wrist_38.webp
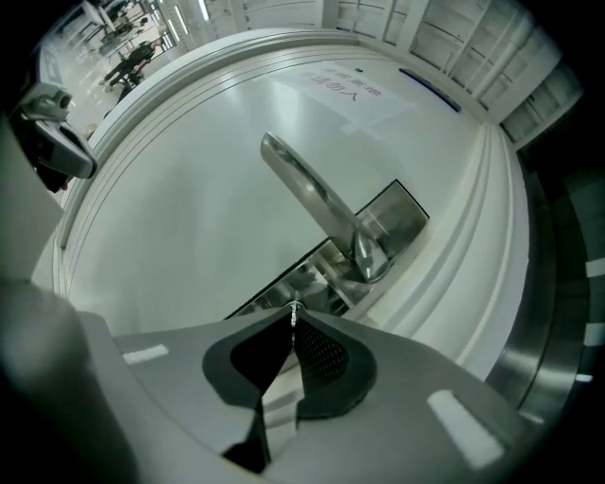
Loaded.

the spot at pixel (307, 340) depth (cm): 8.7
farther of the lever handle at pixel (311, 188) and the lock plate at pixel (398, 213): lock plate
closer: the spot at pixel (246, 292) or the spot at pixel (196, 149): spot at pixel (246, 292)
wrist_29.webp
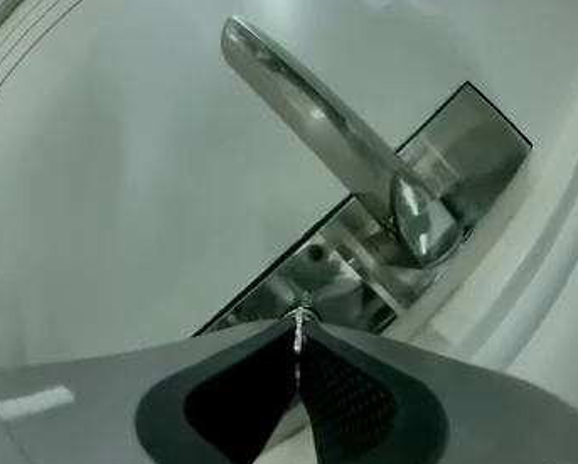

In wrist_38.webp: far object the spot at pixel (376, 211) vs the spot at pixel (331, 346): spot at pixel (376, 211)
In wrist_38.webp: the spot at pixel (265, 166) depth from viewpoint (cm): 17.6
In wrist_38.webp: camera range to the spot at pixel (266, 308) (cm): 13.4
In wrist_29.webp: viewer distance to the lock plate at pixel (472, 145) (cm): 14.2
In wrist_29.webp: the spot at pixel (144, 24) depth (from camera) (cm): 18.7
